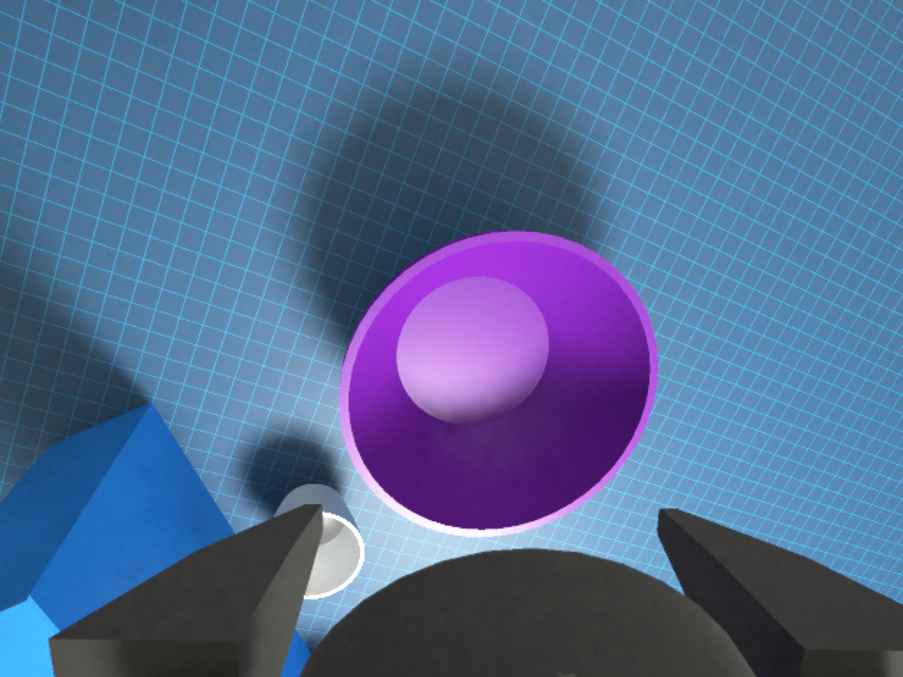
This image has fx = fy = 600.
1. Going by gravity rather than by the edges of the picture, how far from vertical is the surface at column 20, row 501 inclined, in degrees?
0
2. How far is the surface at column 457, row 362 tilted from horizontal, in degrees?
0
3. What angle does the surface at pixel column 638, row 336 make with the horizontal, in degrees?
83
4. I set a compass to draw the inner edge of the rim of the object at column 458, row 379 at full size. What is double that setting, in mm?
119
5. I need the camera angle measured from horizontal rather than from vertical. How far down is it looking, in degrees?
68
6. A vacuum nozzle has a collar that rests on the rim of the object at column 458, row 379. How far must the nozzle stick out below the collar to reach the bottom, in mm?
50
